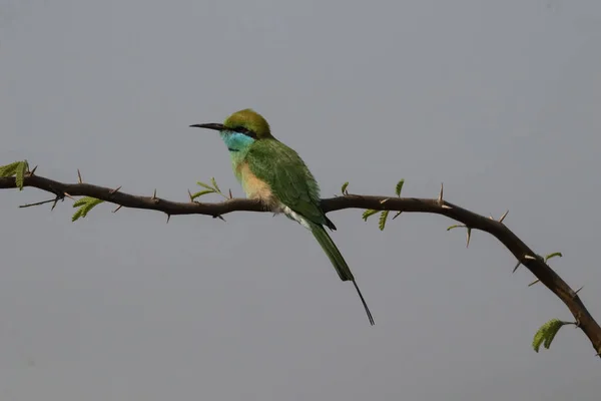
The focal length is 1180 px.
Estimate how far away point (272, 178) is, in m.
0.834
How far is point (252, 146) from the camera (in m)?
0.880
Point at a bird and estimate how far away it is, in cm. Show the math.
Location: (278, 180)
Edges: (228, 116), (373, 325)
Size in the image = sqrt((373 - 228)^2 + (325 - 116)^2) = 254 px
Physical size: about 18.2 cm
Distance from the camera = focal length * physical size / size in the image = 1180 * 18.2 / 254 = 84.6 cm
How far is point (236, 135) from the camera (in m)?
0.896
